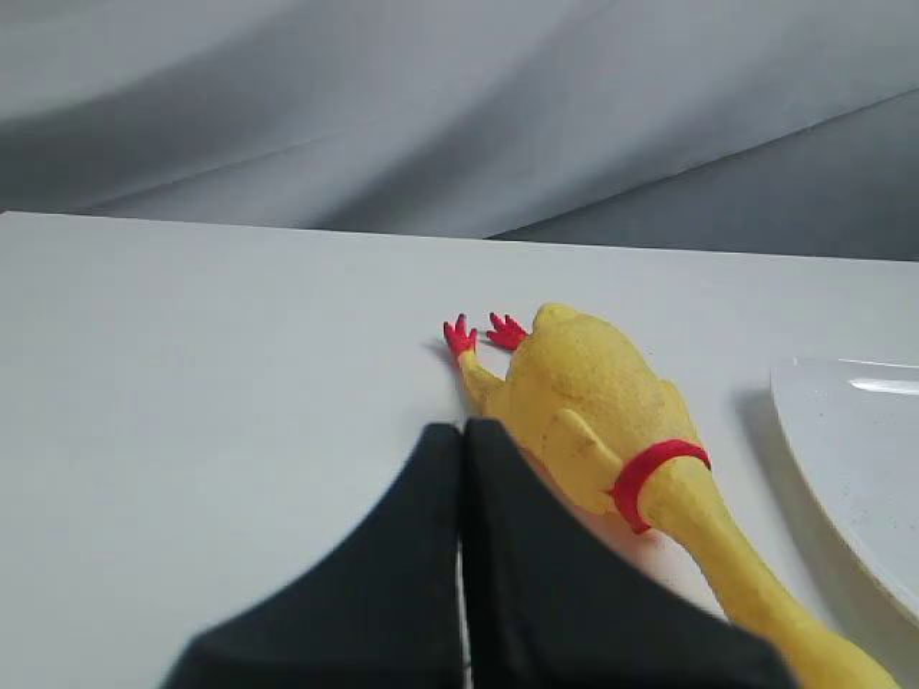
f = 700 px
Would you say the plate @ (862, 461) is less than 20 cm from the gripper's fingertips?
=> No
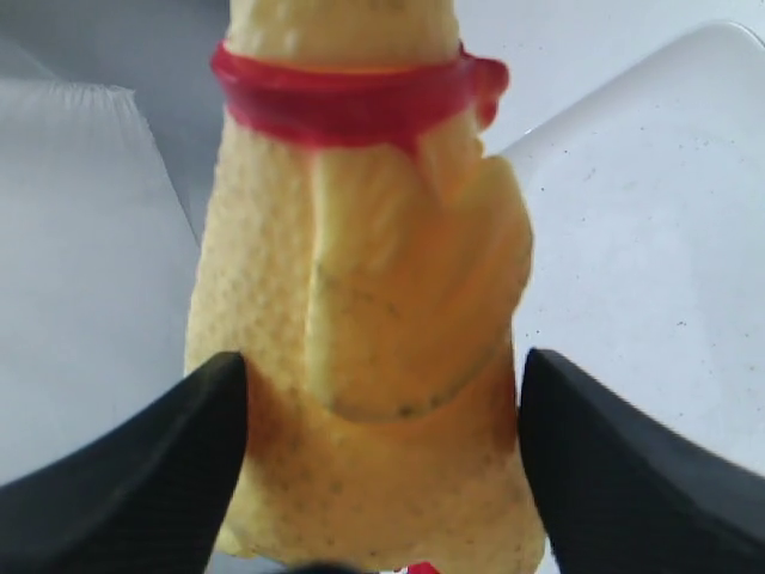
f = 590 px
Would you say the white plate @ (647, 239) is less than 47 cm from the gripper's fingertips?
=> Yes
